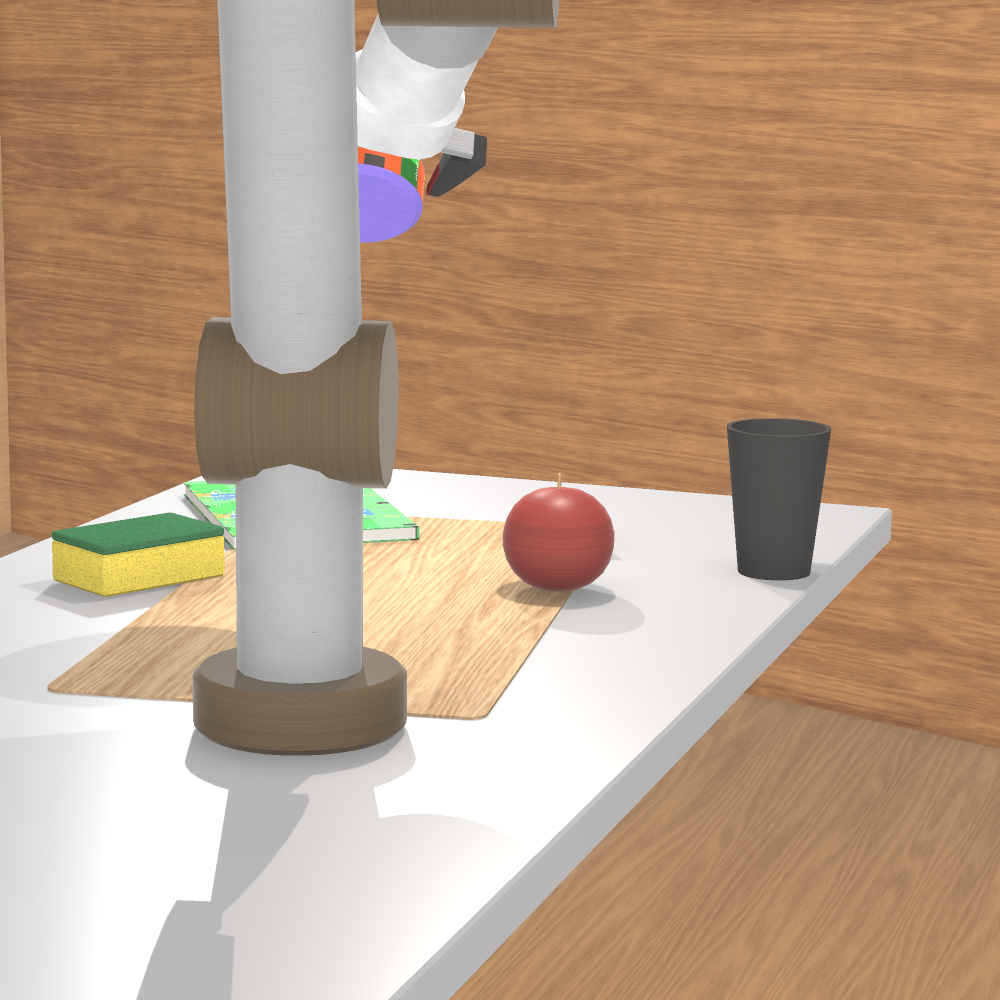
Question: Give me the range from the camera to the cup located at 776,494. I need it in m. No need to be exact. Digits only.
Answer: 1.8

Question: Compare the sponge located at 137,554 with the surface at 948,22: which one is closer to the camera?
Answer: sponge located at 137,554

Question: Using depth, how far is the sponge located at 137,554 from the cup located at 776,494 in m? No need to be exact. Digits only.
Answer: 0.4

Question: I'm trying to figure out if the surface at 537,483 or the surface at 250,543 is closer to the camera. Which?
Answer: surface at 250,543

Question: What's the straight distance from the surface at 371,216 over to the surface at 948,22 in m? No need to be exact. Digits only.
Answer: 2.6

